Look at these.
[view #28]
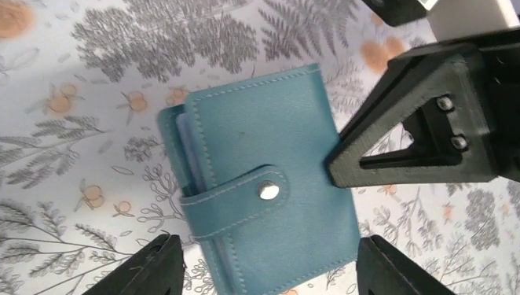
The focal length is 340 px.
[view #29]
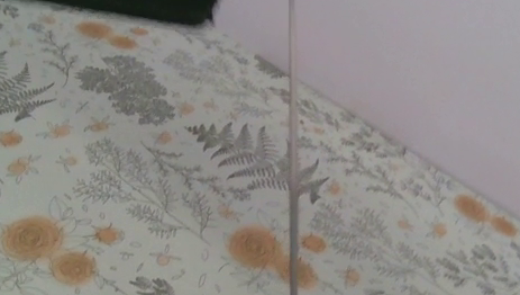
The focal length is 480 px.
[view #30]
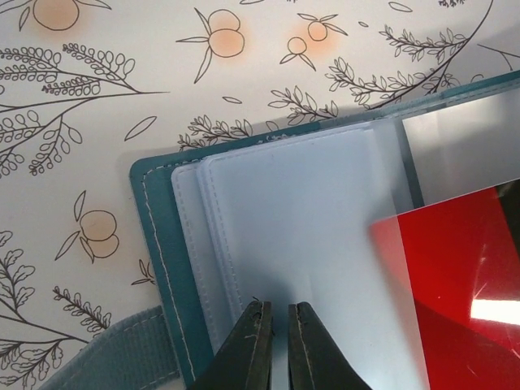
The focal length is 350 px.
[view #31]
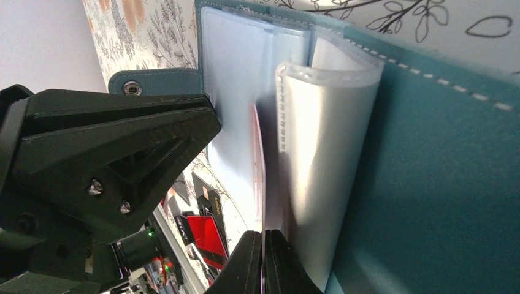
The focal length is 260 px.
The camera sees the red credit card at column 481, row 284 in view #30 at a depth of 0.10 m.
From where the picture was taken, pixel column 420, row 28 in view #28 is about 0.42 m away.
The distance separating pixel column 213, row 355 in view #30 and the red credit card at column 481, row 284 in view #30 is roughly 0.08 m.
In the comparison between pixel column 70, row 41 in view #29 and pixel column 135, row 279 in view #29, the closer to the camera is pixel column 135, row 279 in view #29.
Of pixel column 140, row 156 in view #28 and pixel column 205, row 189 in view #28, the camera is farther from pixel column 140, row 156 in view #28.
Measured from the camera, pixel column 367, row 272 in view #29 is 0.42 m away.
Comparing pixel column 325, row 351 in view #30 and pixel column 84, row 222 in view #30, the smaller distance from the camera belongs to pixel column 325, row 351 in view #30.
